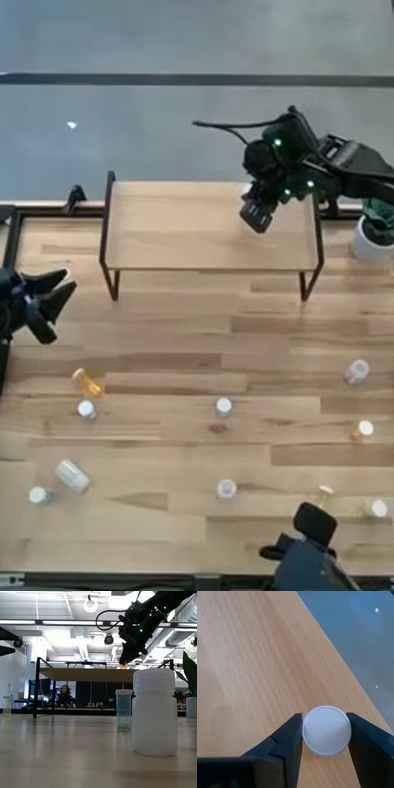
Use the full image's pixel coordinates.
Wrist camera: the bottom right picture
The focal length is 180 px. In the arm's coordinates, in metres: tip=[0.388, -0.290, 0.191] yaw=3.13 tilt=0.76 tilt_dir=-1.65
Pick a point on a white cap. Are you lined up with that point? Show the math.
White cap: at (326, 730)
Spot straight below the gripper: (326, 720)
Error right in the image ≈ -0.003 m
Error up in the image ≈ -0.008 m
Image right, in the arm's axes = (cos(yaw), sin(yaw)) = (cos(3.13), sin(3.13)) = (-1.000, 0.012)
Image up, in the arm's axes = (-sin(yaw), cos(yaw)) = (-0.012, -1.000)
Move = error right × image right + error up × image up = -0.003 × (-1.000, 0.012) + (-0.008) × (-0.012, -1.000) = (0.003, 0.008) m
New position = tip + move = (0.388, -0.290) + (0.003, 0.008) = (0.391, -0.282) m
Distance to move = √(0.003² + 0.008²) = 0.009 m
Lined up (within 0.02 m)? 0.009 < 0.02, so yes
